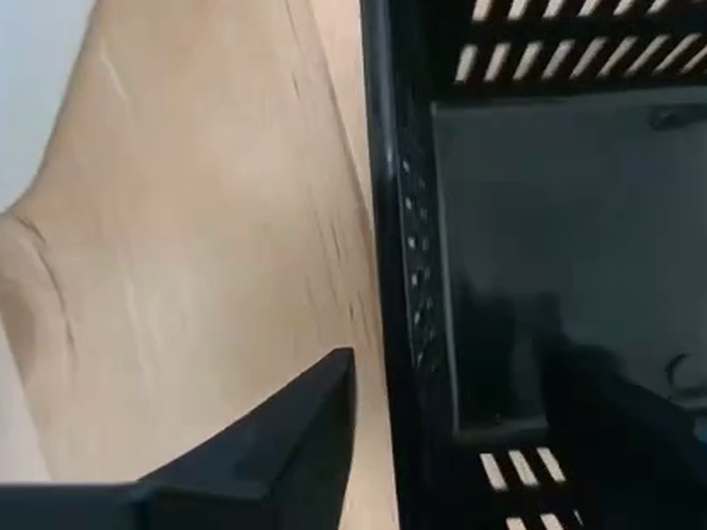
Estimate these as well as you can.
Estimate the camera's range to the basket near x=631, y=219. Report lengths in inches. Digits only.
5
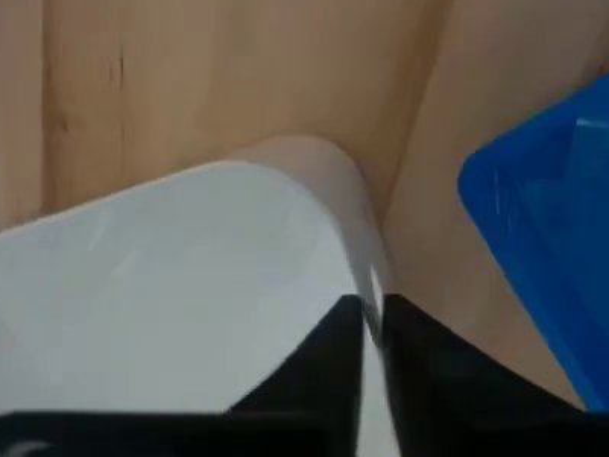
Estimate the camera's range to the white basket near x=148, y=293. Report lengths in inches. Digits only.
8
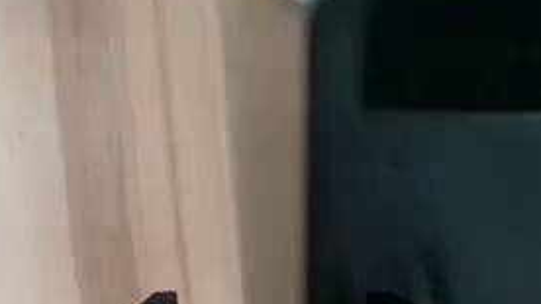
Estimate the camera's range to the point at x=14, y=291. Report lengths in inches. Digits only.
11
